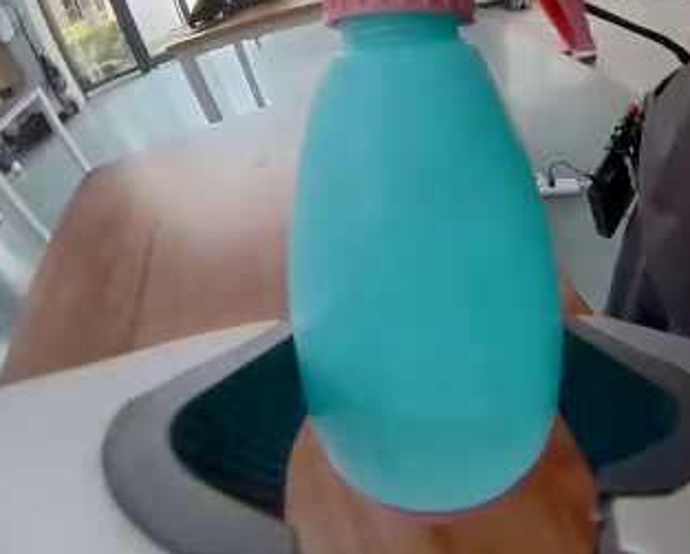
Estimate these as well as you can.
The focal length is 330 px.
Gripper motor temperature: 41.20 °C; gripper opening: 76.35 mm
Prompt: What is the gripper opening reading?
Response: 76.35 mm

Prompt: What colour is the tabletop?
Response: Brown

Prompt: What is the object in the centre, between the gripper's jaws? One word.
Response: Bottle

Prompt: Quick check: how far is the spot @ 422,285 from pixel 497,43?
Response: 2928mm

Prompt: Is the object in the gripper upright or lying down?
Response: It is upright.

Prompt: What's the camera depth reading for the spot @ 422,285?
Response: 78mm

